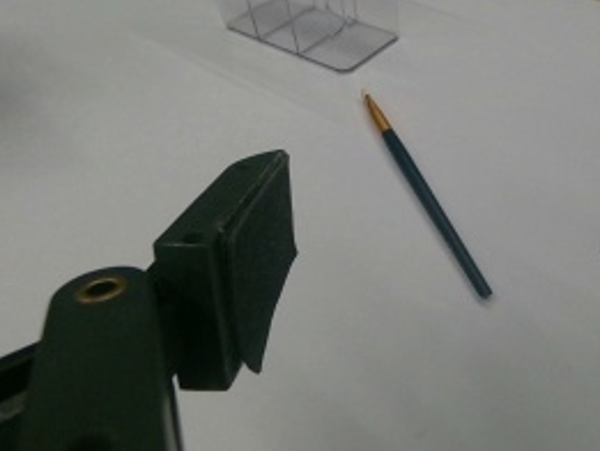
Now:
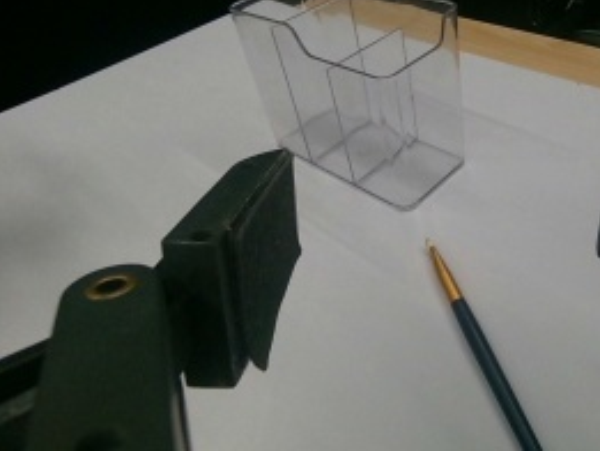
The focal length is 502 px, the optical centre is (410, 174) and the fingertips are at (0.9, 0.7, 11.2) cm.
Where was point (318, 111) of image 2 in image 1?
out of view
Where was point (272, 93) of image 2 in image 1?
out of view
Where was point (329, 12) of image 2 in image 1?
out of view
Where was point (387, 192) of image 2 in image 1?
[328, 59]
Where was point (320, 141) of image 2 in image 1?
[268, 22]
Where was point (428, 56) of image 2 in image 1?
out of view
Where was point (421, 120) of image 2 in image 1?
[361, 6]
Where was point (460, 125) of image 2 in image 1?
[396, 9]
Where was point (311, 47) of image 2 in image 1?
out of view
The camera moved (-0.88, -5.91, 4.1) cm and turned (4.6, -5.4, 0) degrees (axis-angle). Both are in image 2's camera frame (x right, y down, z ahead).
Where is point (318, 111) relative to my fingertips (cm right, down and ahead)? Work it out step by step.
In image 1: out of view, so can't triangulate
Estimated depth ~ 28.4 cm
Right of the camera = (x - centre x) * depth / focal length = (318 - 410) * 28.4 / 502 = -5.2 cm
Down from the camera = (y - centre y) * depth / focal length = (111 - 174) * 28.4 / 502 = -3.6 cm
From the fingertips = (right, down, depth) - fingertips = (-5.2, -3.6, 28.4) - (0.9, 0.7, 11.2) = (-6.1, -4.3, 17.2) cm
Between the fingers? no
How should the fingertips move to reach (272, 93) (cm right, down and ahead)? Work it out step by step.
In image 1: out of view, so can't triangulate
Estimated depth ~ 31.2 cm
Right of the camera = (x - centre x) * depth / focal length = (272 - 410) * 31.2 / 502 = -8.6 cm
Down from the camera = (y - centre y) * depth / focal length = (93 - 174) * 31.2 / 502 = -5.0 cm
From the fingertips = (right, down, depth) - fingertips = (-8.6, -5.0, 31.2) - (0.9, 0.7, 11.2) = (-9.5, -5.7, 20.0) cm
Between the fingers? no
